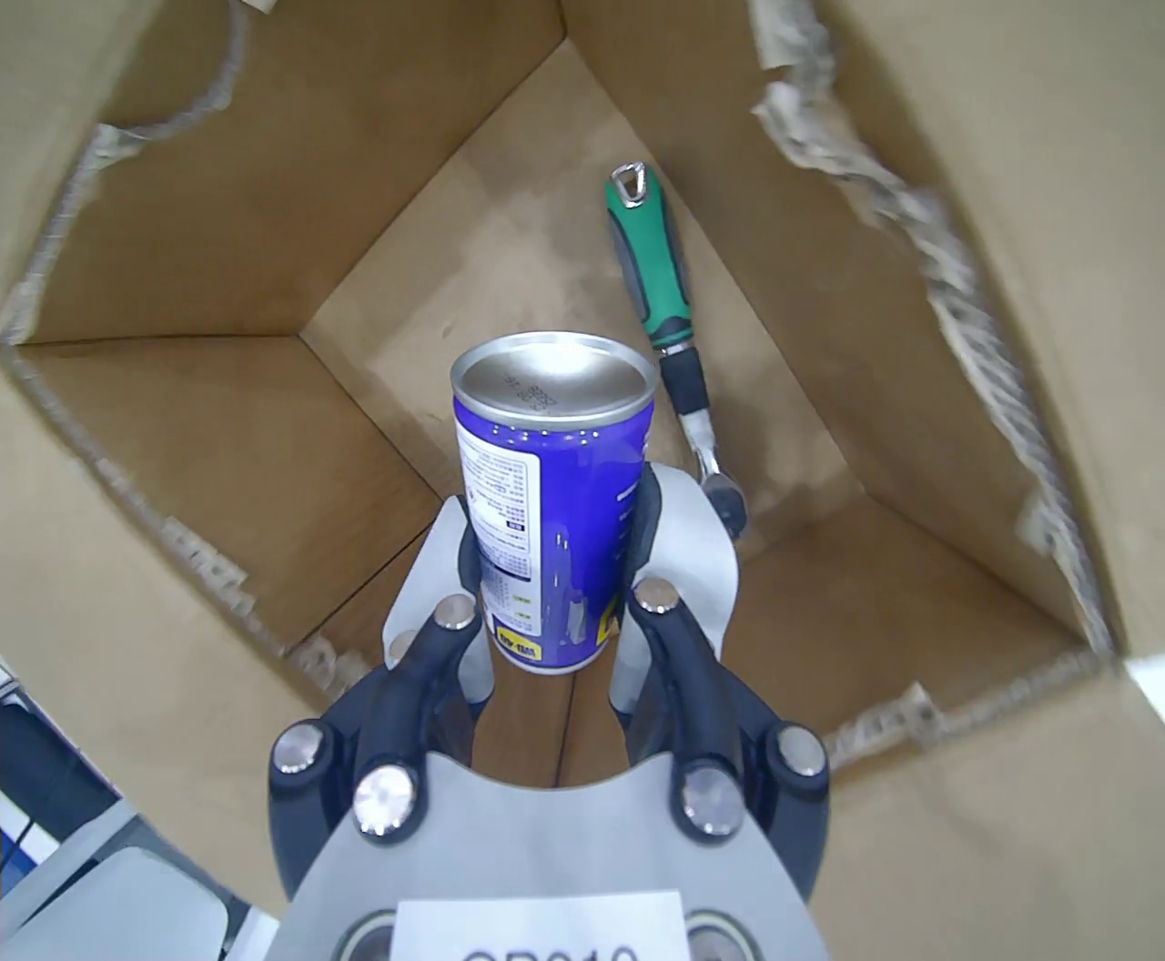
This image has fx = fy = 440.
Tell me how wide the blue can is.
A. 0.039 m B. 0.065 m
A
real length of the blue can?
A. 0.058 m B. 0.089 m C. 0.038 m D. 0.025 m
B
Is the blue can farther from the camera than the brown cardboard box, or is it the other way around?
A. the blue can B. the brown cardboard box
B
